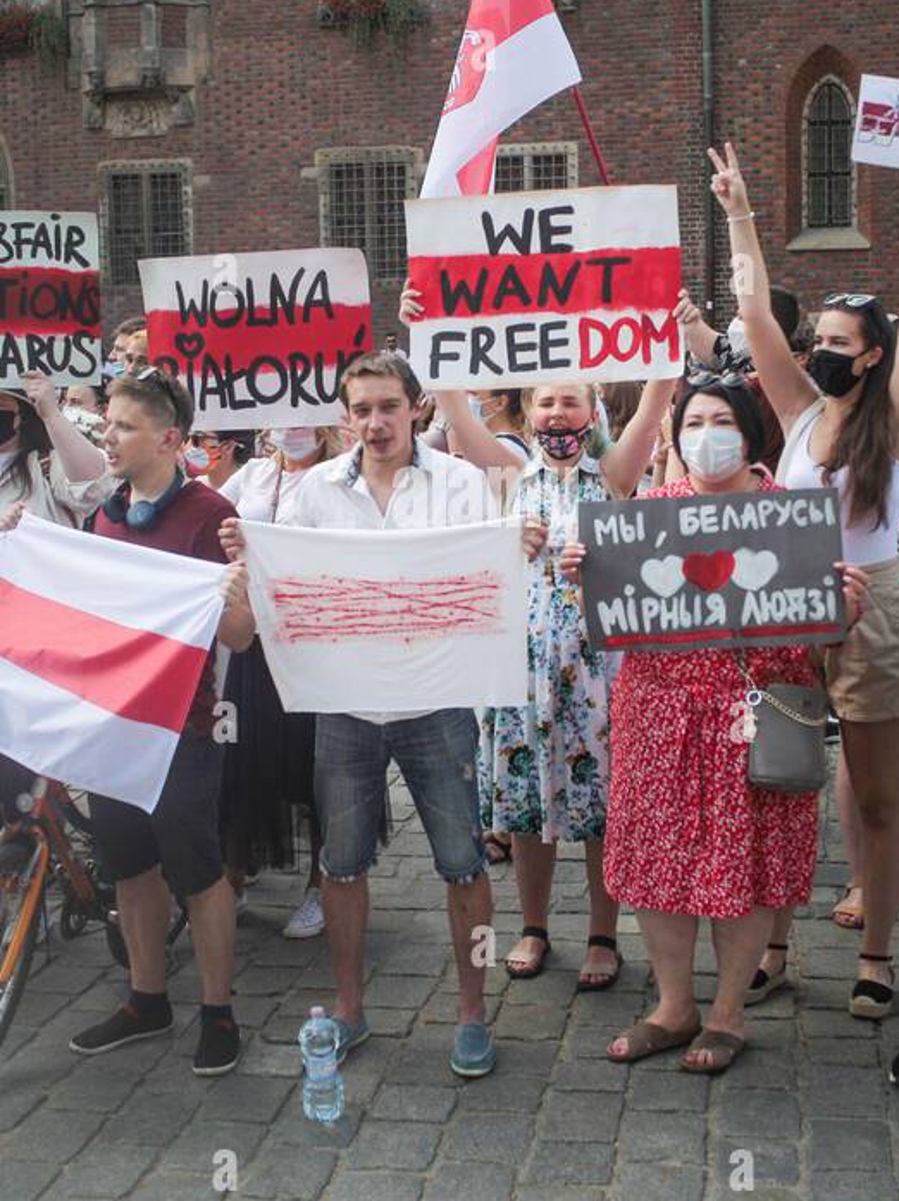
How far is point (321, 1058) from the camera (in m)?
4.738
